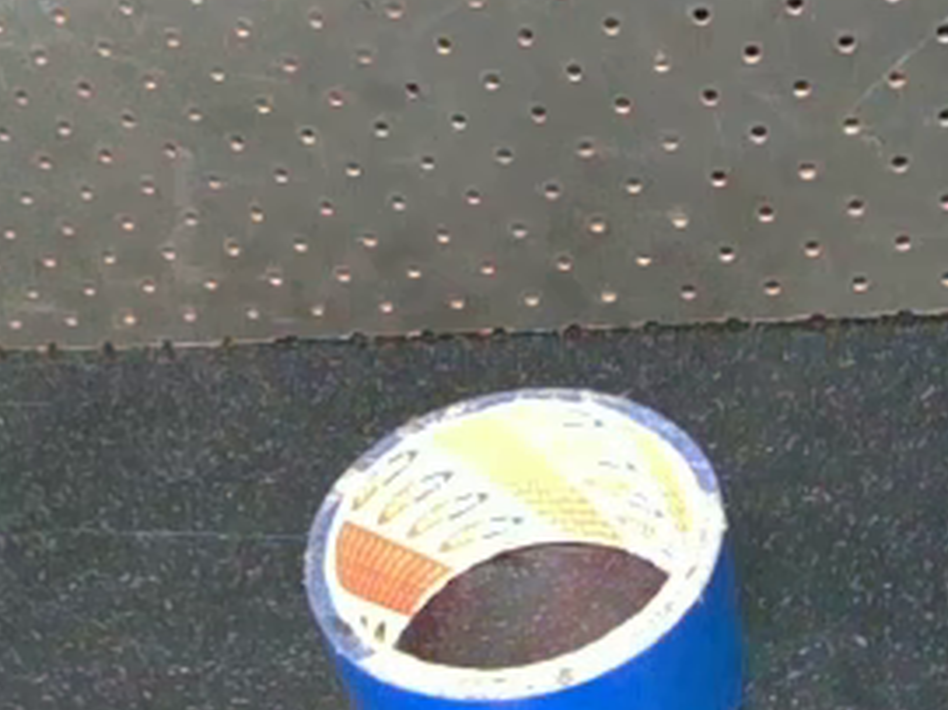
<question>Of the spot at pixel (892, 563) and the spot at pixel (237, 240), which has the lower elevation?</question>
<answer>the spot at pixel (892, 563)</answer>
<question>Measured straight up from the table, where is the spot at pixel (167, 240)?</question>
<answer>1.7 in</answer>
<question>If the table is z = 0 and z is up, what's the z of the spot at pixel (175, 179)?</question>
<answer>2.6 in</answer>
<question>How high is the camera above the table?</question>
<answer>9.1 in</answer>
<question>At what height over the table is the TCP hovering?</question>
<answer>6.2 in</answer>
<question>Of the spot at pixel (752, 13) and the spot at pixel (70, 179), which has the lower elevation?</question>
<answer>the spot at pixel (70, 179)</answer>
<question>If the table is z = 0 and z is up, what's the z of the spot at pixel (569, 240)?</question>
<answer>1.3 in</answer>
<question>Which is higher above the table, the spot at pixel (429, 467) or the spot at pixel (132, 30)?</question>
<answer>the spot at pixel (132, 30)</answer>
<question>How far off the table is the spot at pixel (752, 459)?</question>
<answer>0.0 in</answer>
